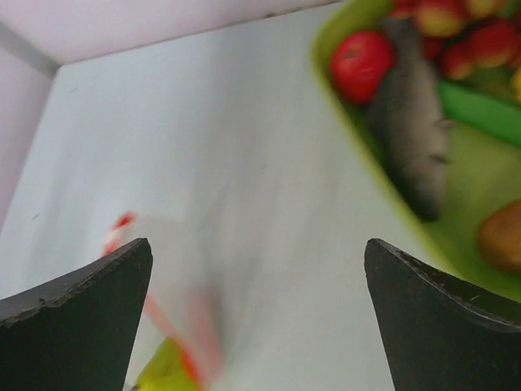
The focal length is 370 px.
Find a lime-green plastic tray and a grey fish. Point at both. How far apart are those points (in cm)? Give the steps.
Lime-green plastic tray: pixel (499, 173), depth ~ 34.9 cm
Grey fish: pixel (407, 123), depth ~ 35.6 cm
Offset in the image plane ~ 10.1 cm
Depth offset = 35.6 - 34.9 = 0.7 cm
Distance = sqrt(offset in the image plane**2 + depth offset**2) = sqrt(10.1**2 + 0.7**2) = 10.1 cm
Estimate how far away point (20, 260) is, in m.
0.616
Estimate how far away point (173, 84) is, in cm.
59.6
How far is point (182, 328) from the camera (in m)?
0.444
